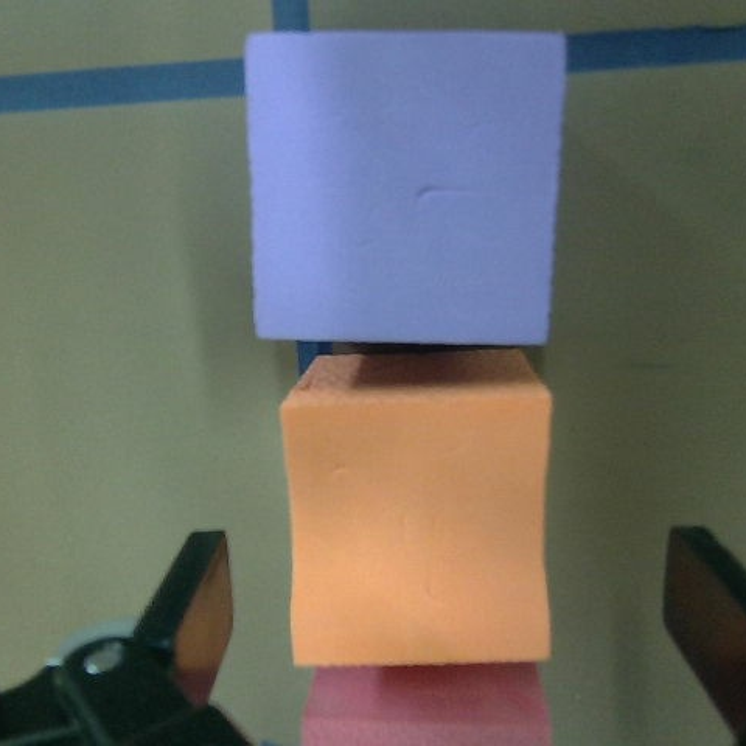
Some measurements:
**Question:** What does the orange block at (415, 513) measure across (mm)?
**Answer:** 54

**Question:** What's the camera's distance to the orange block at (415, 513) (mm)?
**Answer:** 156

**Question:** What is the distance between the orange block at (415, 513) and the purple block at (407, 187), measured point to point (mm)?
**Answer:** 68

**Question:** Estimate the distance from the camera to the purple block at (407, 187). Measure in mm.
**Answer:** 139

